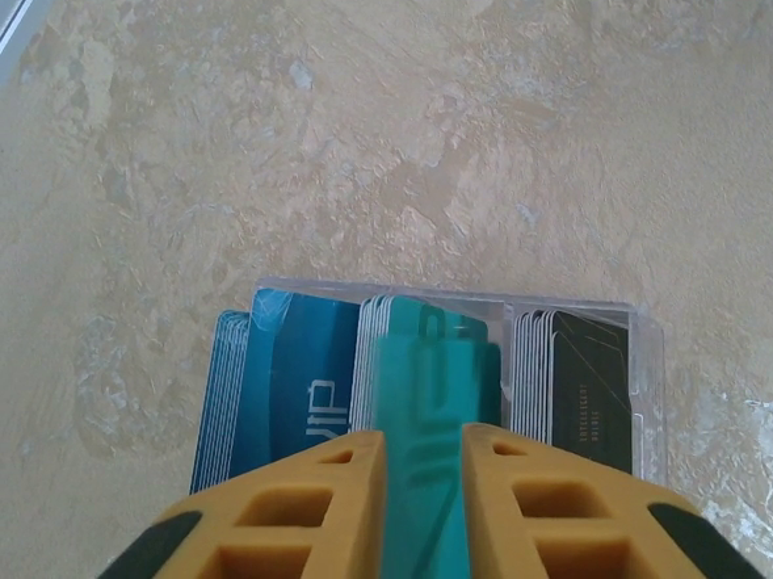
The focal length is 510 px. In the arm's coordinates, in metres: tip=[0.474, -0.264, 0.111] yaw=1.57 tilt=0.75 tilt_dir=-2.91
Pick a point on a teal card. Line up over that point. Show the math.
Teal card: at (428, 382)
Spot straight below the gripper: (448, 435)
Gap right in the picture ≈ -0.005 m
Gap up in the picture ≈ 0.013 m
Picture right, in the arm's axes = (cos(yaw), sin(yaw)) = (cos(1.57), sin(1.57)) = (0.001, 1.000)
Picture up, in the arm's axes = (-sin(yaw), cos(yaw)) = (-1.000, 0.001)
Move = gap right · picture right + gap up · picture up = -0.005 · (0.001, 1.000) + 0.013 · (-1.000, 0.001) = (-0.013, -0.005) m
Goal = tip + move = (0.474, -0.264) + (-0.013, -0.005) = (0.461, -0.269) m
Length of the move = √((-0.013)² + (-0.005)²) = 0.014 m
Lined up to begin with (within 0.02 m)? 0.014 < 0.02, so yes
